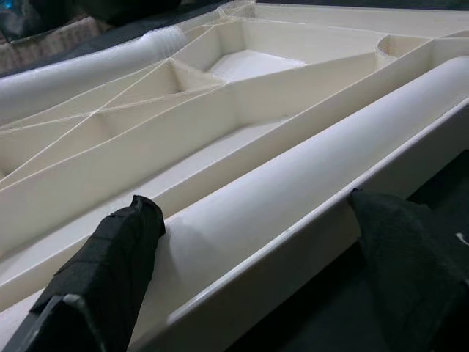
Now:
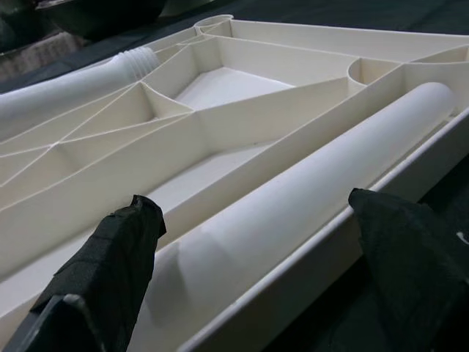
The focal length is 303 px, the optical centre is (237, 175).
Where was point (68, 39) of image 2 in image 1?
[91, 24]
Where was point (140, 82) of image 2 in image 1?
[170, 59]
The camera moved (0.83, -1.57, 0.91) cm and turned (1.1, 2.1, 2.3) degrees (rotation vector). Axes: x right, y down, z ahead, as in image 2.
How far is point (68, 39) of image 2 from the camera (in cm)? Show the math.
Same point in image 1: (91, 24)
Lens distortion: small
Corrected for the turn = (91, 24) rotated by (-1.1, -2.1, -2.3) degrees = (73, 35)
Shift in x = 73 - 68 = 5 px, too small to triangulate
Depth by eye ≈ 84.3 cm
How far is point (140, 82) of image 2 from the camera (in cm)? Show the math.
Same point in image 1: (170, 59)
Lens distortion: small
Corrected for the turn = (170, 59) rotated by (-1.1, -2.1, -2.3) degrees = (154, 68)
Shift in x = 154 - 140 = 14 px
Pixels from centre = 154 - 237 = -83 px
Depth = (focal length × move right - pixels from centre × move ahead) / shift = (303 × 0.83 - (-83) × 0.91) / 14 = (251.49 - (-75.53)) / 14 = 327.02 / 14 = 23.4 cm
